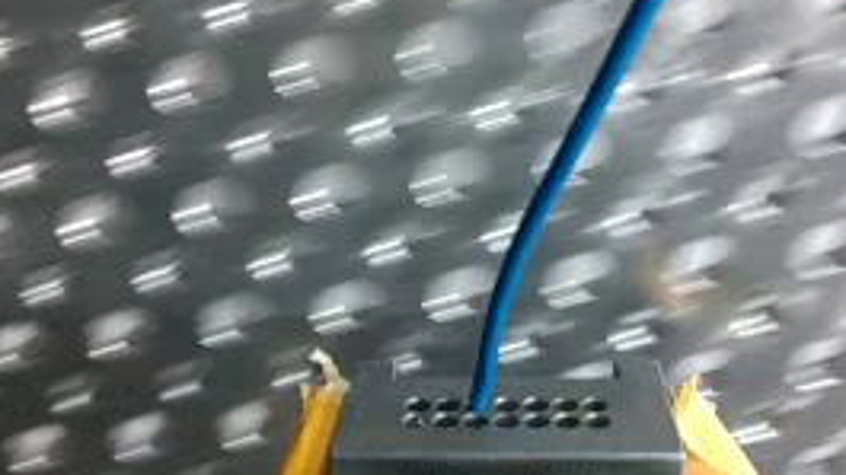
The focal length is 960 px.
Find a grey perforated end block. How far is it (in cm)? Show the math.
Position in the image: (573, 457)
Endpoints: (336, 439), (678, 439)
Size in the image = 678 - 336 = 342 px
Real size ≈ 3.9 cm
Distance from the camera = focal length · real size / size in the image = 960 · 3.9 / 342 = 10.9 cm
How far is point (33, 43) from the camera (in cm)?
15.3
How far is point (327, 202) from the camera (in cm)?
15.9
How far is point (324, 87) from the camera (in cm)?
15.3
